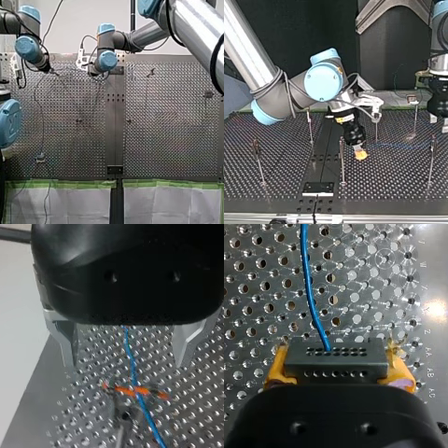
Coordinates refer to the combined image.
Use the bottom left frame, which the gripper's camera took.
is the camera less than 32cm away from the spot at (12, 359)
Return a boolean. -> False
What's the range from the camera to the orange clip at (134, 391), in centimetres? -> 37cm.
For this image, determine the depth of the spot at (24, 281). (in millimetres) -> 532mm.
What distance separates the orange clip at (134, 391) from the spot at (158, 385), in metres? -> 0.04m.
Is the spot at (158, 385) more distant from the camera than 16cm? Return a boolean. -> True
